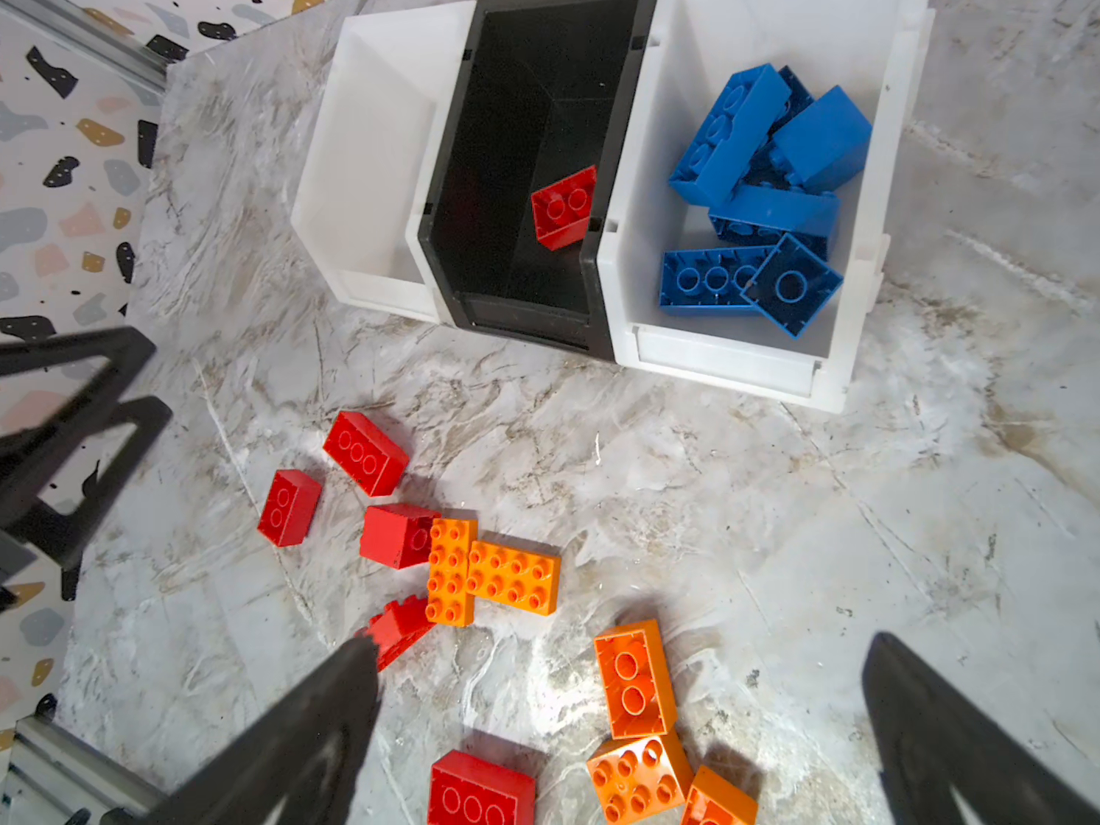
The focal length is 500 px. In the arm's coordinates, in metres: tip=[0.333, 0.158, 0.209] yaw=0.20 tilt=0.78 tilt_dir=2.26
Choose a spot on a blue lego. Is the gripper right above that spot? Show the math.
Blue lego: at (752, 100)
Going straight down, the gripper lands at: (767, 550)
Error right in the picture: about 0.016 m, ignoring height (the point only appears left of the landing spot because of the viewpoint)
Error up in the picture: about 0.203 m
Picture right, in the arm's axes = (cos(yaw), sin(yaw)) = (cos(0.20), sin(0.20)) = (0.980, 0.199)
Picture up, in the arm's axes = (-sin(yaw), cos(yaw)) = (-0.199, 0.980)
Move = error right * picture right + error up * picture up = 0.016 * (0.980, 0.199) + 0.203 * (-0.199, 0.980) = (-0.025, 0.202) m
New position = tip + move = (0.333, 0.158) + (-0.025, 0.202) = (0.308, 0.360) m
Length of the move = sqrt((-0.025)^2 + 0.202^2) = 0.204 m
Lined up (within 0.02 m)? 0.204 >= 0.02, so no
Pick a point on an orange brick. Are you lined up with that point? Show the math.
Orange brick: at (629, 647)
Going straight down, the gripper lands at: (767, 550)
Error right in the picture: about -0.074 m
Error up in the picture: about -0.048 m
Picture right, in the arm's axes = (cos(yaw), sin(yaw)) = (cos(0.20), sin(0.20)) = (0.980, 0.199)
Picture up, in the arm's axes = (-sin(yaw), cos(yaw)) = (-0.199, 0.980)
Move = error right * picture right + error up * picture up = -0.074 * (0.980, 0.199) + (-0.048) * (-0.199, 0.980) = (-0.063, -0.062) m
New position = tip + move = (0.333, 0.158) + (-0.063, -0.062) = (0.270, 0.096) m
Length of the move = sqrt((-0.063)^2 + (-0.062)^2) = 0.088 m
Lined up (within 0.02 m)? 0.088 >= 0.02, so no
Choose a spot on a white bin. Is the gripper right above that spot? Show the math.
White bin: at (831, 14)
Going straight down, the gripper lands at: (767, 550)
Error right in the picture: about 0.054 m
Error up in the picture: about 0.233 m
Picture right, in the arm's axes = (cos(yaw), sin(yaw)) = (cos(0.20), sin(0.20)) = (0.980, 0.199)
Picture up, in the arm's axes = (-sin(yaw), cos(yaw)) = (-0.199, 0.980)
Move = error right * picture right + error up * picture up = 0.054 * (0.980, 0.199) + 0.233 * (-0.199, 0.980) = (0.007, 0.239) m
New position = tip + move = (0.333, 0.158) + (0.007, 0.239) = (0.340, 0.397) m
Length of the move = sqrt(0.007^2 + 0.239^2) = 0.239 m
Lined up (within 0.02 m)? 0.239 >= 0.02, so no
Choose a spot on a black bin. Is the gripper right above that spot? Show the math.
Black bin: at (541, 103)
Going straight down, the gripper lands at: (767, 550)
Error right in the picture: about -0.132 m
Error up in the picture: about 0.280 m
Picture right, in the arm's axes = (cos(yaw), sin(yaw)) = (cos(0.20), sin(0.20)) = (0.980, 0.199)
Picture up, in the arm's axes = (-sin(yaw), cos(yaw)) = (-0.199, 0.980)
Move = error right * picture right + error up * picture up = -0.132 * (0.980, 0.199) + 0.280 * (-0.199, 0.980) = (-0.185, 0.248) m
New position = tip + move = (0.333, 0.158) + (-0.185, 0.248) = (0.148, 0.406) m
Length of the move = sqrt((-0.185)^2 + 0.248^2) = 0.309 m
Lined up (within 0.02 m)? 0.309 >= 0.02, so no
